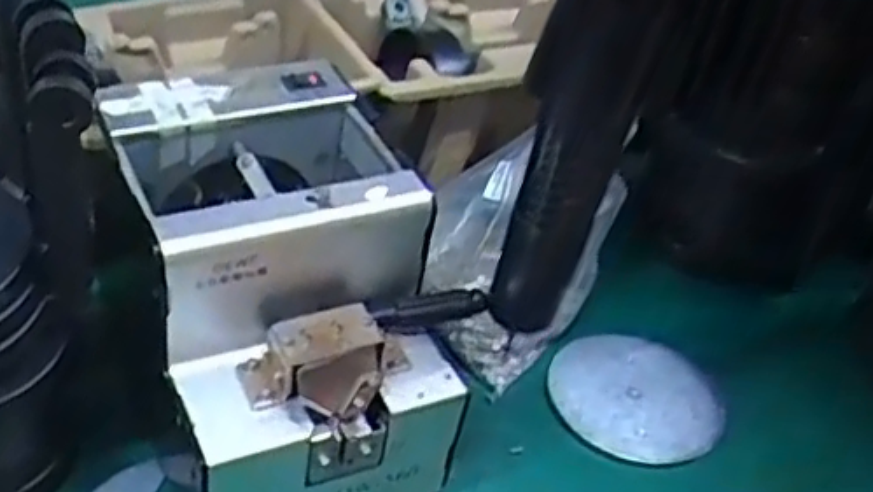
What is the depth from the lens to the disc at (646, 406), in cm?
55.8
